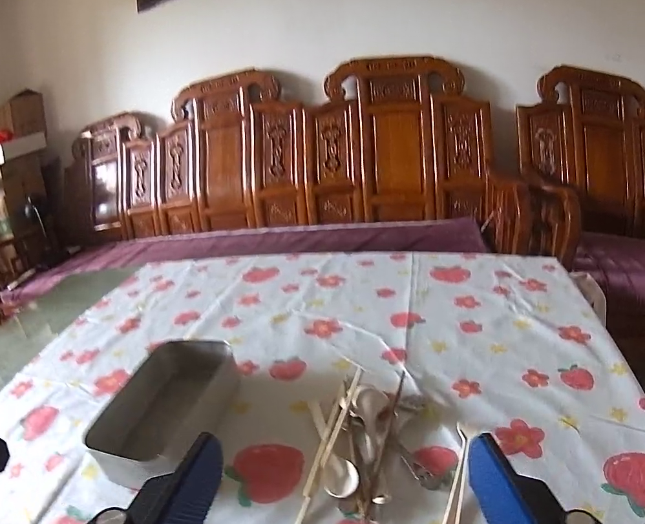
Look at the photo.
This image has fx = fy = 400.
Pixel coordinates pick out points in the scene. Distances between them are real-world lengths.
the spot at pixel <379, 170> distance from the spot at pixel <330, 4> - 0.73 metres.
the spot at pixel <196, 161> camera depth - 1.64 metres.
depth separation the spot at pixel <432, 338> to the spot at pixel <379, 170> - 0.91 metres.
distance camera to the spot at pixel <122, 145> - 1.73 metres.
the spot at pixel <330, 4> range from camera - 1.36 metres.
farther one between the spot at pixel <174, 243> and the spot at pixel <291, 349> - The spot at pixel <174, 243>.
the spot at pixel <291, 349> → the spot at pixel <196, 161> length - 1.33 metres.
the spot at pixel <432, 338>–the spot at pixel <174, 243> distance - 1.29 metres.
